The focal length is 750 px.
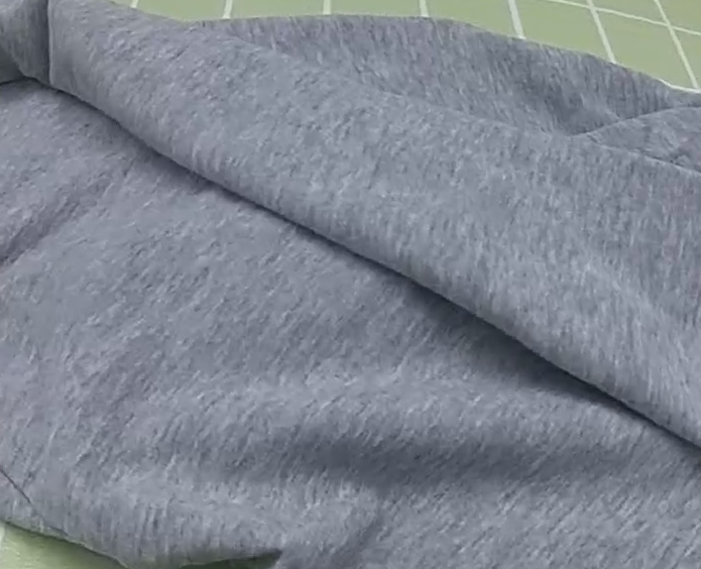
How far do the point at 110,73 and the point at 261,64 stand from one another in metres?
0.046

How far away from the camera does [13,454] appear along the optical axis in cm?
16.7

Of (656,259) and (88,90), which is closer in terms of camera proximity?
(656,259)

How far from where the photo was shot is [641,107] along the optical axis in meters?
0.246

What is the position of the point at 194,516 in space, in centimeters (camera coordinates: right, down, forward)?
(-3.4, 4.9, 15.4)

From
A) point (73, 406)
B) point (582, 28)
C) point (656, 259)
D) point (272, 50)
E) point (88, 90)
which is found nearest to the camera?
point (73, 406)

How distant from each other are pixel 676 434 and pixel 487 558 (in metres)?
0.056

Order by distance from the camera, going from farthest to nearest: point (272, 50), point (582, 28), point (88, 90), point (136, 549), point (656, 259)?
1. point (582, 28)
2. point (272, 50)
3. point (88, 90)
4. point (656, 259)
5. point (136, 549)

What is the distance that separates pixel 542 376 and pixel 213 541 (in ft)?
0.286

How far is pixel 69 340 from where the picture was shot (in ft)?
0.598

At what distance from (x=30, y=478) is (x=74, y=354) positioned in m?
0.033

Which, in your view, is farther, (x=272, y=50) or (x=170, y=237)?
(x=272, y=50)

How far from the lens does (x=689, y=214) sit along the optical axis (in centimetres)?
19.7

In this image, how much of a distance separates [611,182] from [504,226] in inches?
1.50

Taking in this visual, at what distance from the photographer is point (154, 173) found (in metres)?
0.217

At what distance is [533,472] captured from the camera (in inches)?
6.58

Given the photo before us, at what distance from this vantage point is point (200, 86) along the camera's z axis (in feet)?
0.711

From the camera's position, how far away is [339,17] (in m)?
0.257

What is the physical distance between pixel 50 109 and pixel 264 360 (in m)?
0.123

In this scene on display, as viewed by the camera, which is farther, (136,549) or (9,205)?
(9,205)

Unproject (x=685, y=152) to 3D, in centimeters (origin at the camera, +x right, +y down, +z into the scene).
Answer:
(10.4, -4.5, 21.8)

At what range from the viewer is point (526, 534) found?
162mm

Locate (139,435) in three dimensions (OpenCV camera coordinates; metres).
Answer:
(-0.049, 0.034, 0.167)
